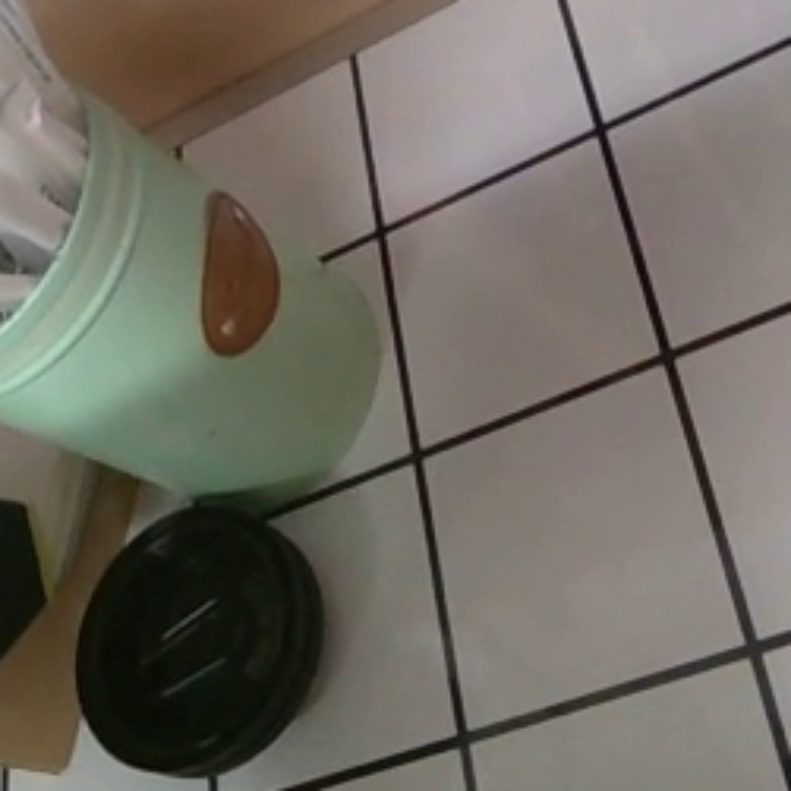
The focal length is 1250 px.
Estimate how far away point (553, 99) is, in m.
0.496
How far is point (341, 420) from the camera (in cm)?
46.0
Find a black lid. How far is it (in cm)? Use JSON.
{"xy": [203, 641], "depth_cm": 44.1}
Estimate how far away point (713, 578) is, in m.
0.382
